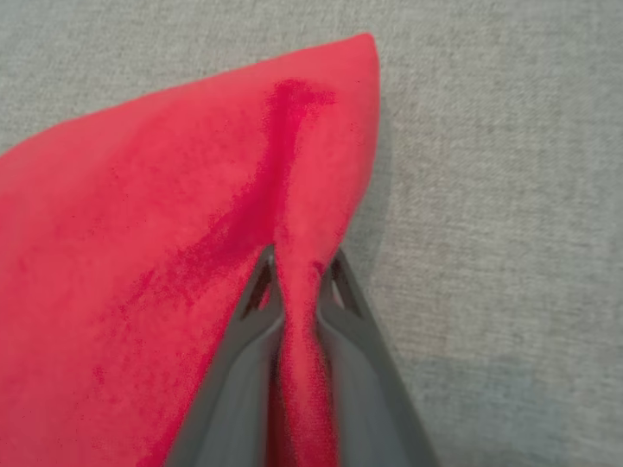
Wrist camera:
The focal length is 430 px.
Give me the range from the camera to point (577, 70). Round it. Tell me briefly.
13 cm, roughly.
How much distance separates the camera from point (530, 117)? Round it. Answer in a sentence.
I'd say 13 cm.
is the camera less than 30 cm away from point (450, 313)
yes
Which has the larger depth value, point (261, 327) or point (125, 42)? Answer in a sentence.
The more distant is point (125, 42).
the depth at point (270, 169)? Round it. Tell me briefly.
11 cm.
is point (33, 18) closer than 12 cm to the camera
no
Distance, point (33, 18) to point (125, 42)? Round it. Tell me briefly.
Around 6 cm, point to point.
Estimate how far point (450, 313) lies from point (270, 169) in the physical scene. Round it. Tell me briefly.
approx 6 cm
